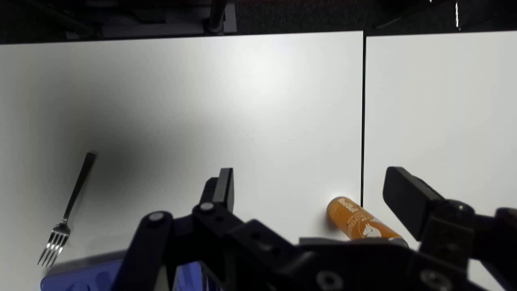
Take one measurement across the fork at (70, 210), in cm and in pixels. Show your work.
Actual size ~ 21.1 cm
Opposite edges: (45, 266), (96, 154)
Size in the image = sqrt((96 - 45)**2 + (266 - 154)**2) = 123 px
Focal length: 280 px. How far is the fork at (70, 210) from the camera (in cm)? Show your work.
Depth = focal length * actual size / size in the image = 280 * 21.1 / 123 = 48.0 cm
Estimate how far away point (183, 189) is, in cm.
48.5
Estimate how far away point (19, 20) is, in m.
1.16
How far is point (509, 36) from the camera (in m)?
0.55
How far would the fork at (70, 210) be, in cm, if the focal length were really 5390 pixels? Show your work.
Depth = focal length * actual size / size in the image = 5390 * 21.1 / 123 = 924.6 cm
